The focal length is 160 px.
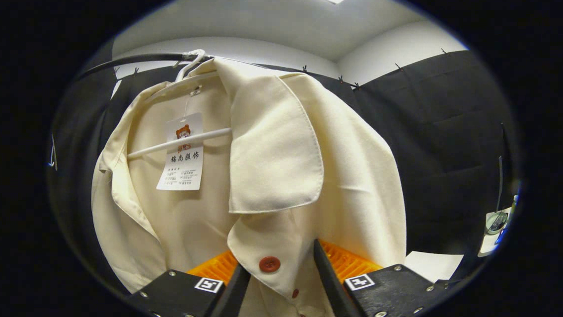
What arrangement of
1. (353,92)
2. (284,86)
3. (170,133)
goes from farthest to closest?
(353,92)
(170,133)
(284,86)

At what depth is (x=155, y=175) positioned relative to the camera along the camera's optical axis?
0.141m

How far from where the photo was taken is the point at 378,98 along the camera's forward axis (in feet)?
3.642

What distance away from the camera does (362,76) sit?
164.0cm

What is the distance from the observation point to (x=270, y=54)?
1.617 meters

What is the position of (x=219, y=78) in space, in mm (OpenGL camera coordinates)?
(-74, 111, -159)

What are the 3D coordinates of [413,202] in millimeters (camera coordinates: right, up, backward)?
(947, -338, -801)

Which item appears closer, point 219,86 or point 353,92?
point 219,86

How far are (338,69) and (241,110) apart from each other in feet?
8.512

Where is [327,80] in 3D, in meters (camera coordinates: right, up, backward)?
(0.387, 0.756, -1.165)

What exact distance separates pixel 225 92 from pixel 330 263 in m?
0.203

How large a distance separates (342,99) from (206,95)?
1.258m

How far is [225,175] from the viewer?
0.444ft

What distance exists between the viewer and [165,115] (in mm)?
159

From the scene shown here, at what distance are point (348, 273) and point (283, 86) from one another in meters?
0.154

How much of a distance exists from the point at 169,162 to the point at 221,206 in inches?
3.22

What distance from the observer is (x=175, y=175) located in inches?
5.24

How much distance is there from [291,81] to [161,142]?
0.164 meters

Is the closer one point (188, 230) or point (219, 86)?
point (188, 230)

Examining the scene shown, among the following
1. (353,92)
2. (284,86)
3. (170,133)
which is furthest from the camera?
(353,92)

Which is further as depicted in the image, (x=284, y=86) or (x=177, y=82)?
(x=177, y=82)

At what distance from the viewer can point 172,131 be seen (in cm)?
14.8

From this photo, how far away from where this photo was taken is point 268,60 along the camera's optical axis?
1580mm
